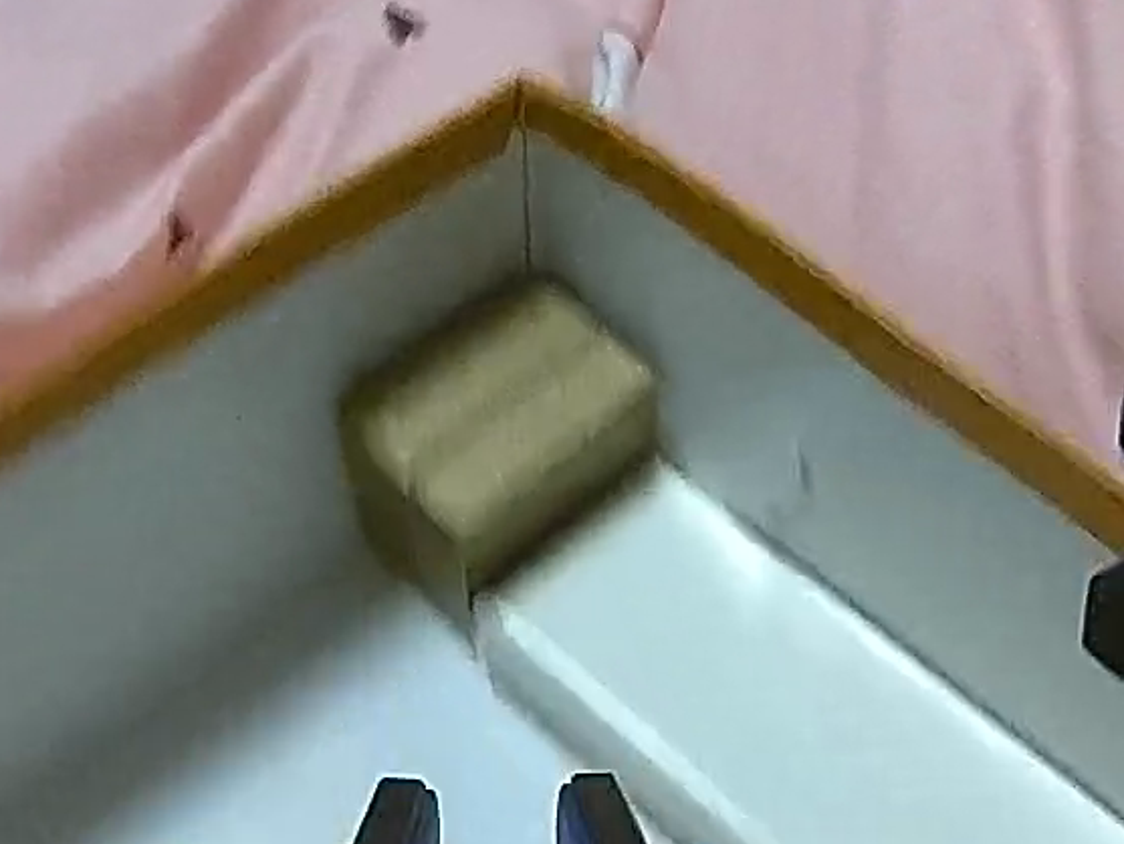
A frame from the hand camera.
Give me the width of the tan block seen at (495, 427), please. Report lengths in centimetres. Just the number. 7.3
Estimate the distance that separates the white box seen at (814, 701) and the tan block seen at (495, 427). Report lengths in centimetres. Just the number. 9.1
